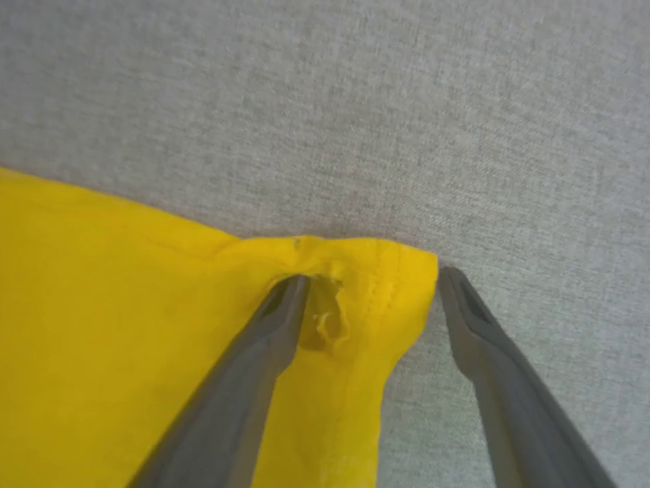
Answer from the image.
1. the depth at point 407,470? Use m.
Approx. 0.102 meters.
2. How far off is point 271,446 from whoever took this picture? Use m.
Approx. 0.097 meters.
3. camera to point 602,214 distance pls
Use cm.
Approx. 9.9 centimeters.
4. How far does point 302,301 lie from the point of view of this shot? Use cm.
Approx. 9.0 centimeters.
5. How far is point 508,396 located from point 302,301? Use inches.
Approx. 2.1 inches.
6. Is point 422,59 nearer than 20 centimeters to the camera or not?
Yes.
